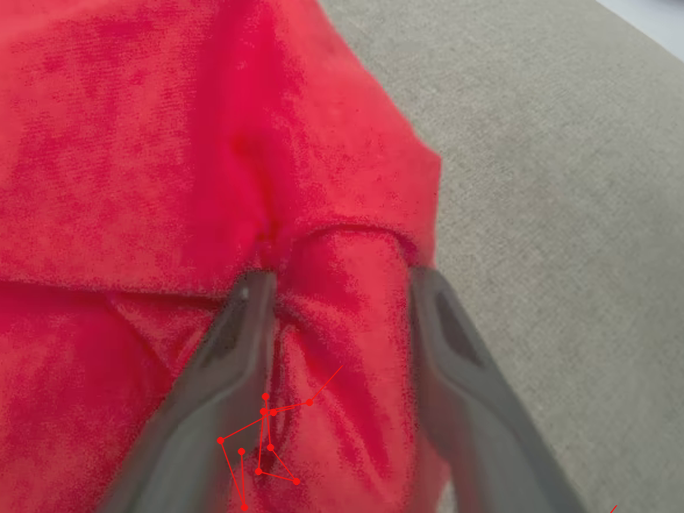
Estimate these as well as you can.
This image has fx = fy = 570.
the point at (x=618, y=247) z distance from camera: 24.8 centimeters
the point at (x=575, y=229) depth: 24.3 centimeters
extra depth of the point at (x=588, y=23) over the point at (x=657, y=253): 15.2 centimeters
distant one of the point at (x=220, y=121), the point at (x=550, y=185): The point at (x=550, y=185)
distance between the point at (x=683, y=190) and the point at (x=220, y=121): 28.0 centimeters
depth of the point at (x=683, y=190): 29.7 centimeters
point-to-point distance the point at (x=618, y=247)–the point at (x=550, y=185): 4.0 centimeters
